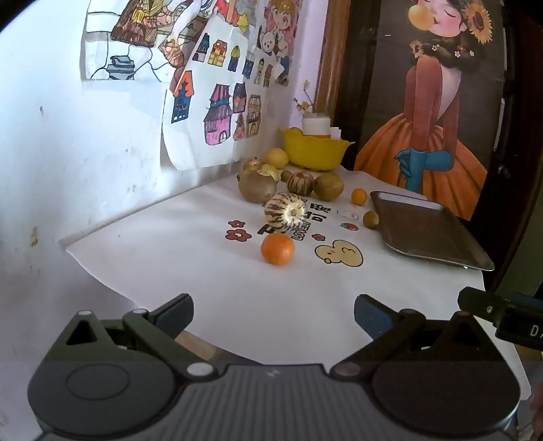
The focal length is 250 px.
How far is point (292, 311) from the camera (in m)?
0.20
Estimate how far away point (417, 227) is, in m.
0.42
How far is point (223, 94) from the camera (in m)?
0.39
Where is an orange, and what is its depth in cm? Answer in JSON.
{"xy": [277, 248], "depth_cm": 24.8}
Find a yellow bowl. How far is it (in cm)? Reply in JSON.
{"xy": [314, 149], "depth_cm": 63.4}
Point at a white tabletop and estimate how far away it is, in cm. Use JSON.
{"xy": [190, 271], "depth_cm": 22.5}
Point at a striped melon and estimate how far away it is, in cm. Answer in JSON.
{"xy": [286, 212], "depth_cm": 30.3}
